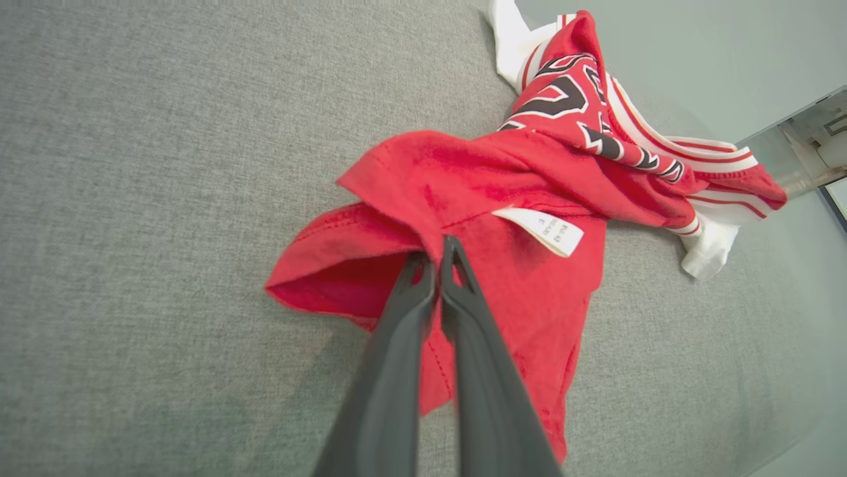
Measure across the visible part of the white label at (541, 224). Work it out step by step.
Real size: about 2.7 cm
Edge pixels: (516, 208), (576, 246)
Size in pixels = sqrt((576 - 516)^2 + (246 - 208)^2) = 71 px
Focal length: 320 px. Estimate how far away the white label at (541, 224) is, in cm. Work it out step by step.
Depth = focal length * real size / size in pixels = 320 * 2.7 / 71 = 12.2 cm
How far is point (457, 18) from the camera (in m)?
0.263
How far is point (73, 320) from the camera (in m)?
0.096
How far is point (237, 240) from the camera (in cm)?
12.4
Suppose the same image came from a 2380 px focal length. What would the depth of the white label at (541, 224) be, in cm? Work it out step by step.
Depth = focal length * real size / size in pixels = 2380 * 2.7 / 71 = 90.5 cm
